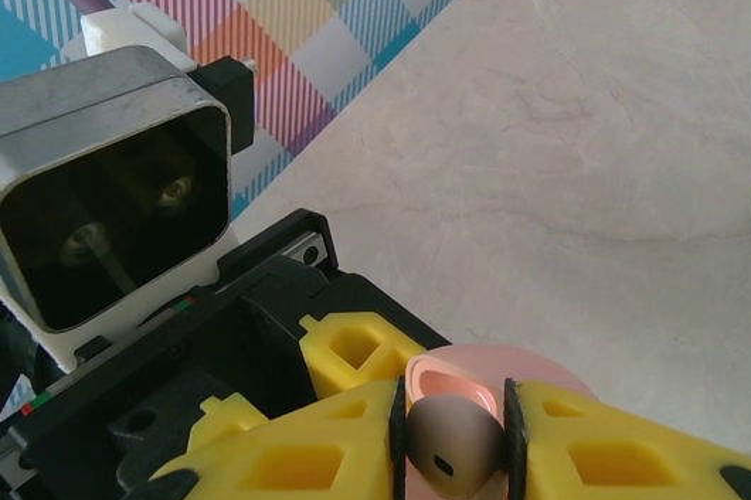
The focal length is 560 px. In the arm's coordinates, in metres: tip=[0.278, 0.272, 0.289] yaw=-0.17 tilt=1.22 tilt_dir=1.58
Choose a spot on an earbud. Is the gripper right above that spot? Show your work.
Earbud: pixel (455, 439)
Where the gripper would land: (455, 410)
Offset right in the image ≈ 0.001 m
Offset up in the image ≈ -0.006 m
Image right, in the arm's axes = (cos(yaw), sin(yaw)) = (cos(-0.17), sin(-0.17)) = (0.986, -0.169)
Image up, in the arm's axes = (-sin(yaw), cos(yaw)) = (0.169, 0.986)
Move = offset right × image right + offset up × image up = 0.001 × (0.986, -0.169) + (-0.006) × (0.169, 0.986) = (0.000, -0.006) m
Target = tip + move = (0.278, 0.272) + (0.000, -0.006) = (0.278, 0.266) m
Length of the move = √(0.000² + (-0.006)²) = 0.006 m
Lined up (within 0.02 m)? 0.006 < 0.02, so yes
